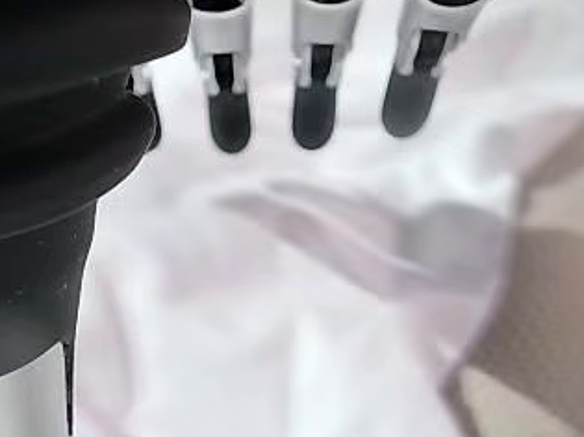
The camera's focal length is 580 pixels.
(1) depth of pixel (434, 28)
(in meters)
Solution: The depth is 0.136 meters.
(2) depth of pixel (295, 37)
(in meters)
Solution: The depth is 0.148 meters.
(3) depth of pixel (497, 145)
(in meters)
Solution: The depth is 0.211 meters.
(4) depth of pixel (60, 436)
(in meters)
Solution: The depth is 0.072 meters.
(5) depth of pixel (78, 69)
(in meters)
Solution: The depth is 0.051 meters.
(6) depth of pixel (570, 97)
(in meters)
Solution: The depth is 0.232 meters.
